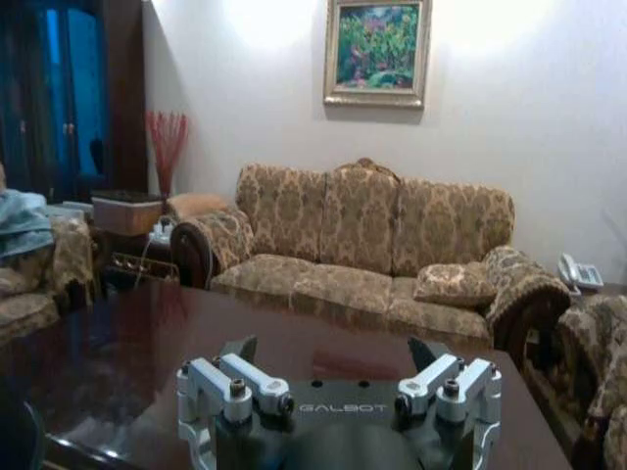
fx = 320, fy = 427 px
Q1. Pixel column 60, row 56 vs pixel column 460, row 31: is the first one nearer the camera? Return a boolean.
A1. false

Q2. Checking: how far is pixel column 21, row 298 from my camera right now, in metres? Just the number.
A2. 1.44

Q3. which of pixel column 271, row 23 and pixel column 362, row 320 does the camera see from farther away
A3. pixel column 271, row 23

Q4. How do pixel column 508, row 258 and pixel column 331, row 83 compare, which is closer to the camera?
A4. pixel column 508, row 258

